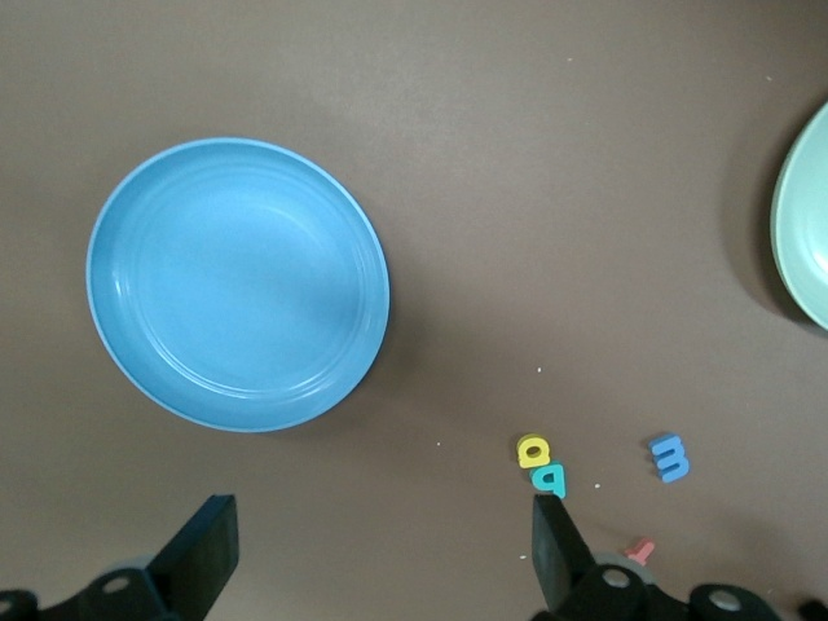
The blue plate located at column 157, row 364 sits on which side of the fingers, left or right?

For the blue plate located at column 157, row 364, it's left.

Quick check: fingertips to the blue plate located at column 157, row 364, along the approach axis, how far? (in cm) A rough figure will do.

Around 19 cm forward.

